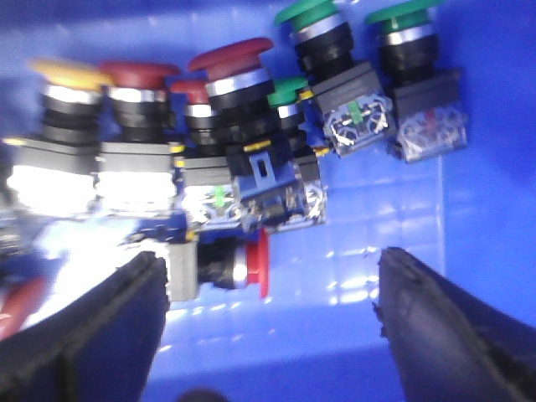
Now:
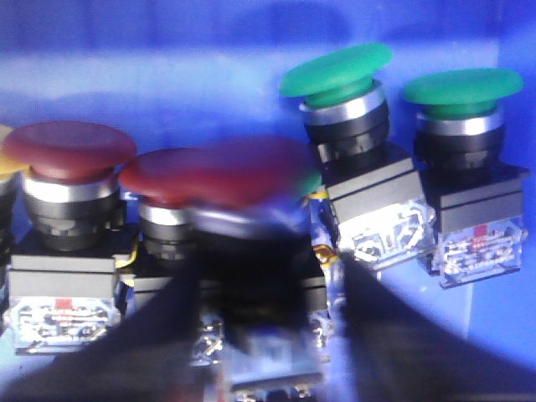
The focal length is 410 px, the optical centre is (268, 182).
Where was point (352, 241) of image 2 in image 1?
[333, 128]
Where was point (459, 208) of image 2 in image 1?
[410, 97]
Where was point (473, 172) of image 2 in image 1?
[417, 70]
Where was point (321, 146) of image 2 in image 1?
[305, 58]
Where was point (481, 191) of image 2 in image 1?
[426, 84]
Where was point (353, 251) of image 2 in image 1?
[335, 137]
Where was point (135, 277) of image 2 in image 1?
[184, 158]
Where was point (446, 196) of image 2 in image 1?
[399, 89]
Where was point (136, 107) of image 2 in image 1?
[176, 49]
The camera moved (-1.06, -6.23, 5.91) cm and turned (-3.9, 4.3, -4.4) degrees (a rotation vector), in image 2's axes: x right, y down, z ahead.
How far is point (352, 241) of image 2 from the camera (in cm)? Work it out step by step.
Same point in image 1: (333, 128)
Lens distortion: small
Without the rotation = (333, 128) rotated by (3.9, -4.3, 4.4) degrees = (307, 104)
Parallax in y = 104 - 241 = -137 px
Pixels from centre = 104 - 182 = -78 px
Depth = (focal length · move down - pixels from centre · move ahead) / parallax = (410 · (-6.23) - (-78) · 5.91) / (-137) = (-2554.3 - (-460.98)) / (-137) = -2093.32 / (-137) = 15.3 cm
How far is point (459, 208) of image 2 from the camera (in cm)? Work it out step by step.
Same point in image 1: (410, 97)
Lens distortion: small
Without the rotation = (410, 97) rotated by (3.9, -4.3, 4.4) degrees = (385, 80)
Parallax in y = 80 - 208 = -128 px
Pixels from centre = 80 - 182 = -102 px
Depth = (focal length · move down - pixels from centre · move ahead) / parallax = (410 · (-6.23) - (-102) · 5.91) / (-128) = (-2554.3 - (-602.82)) / (-128) = -1951.48 / (-128) = 15.2 cm
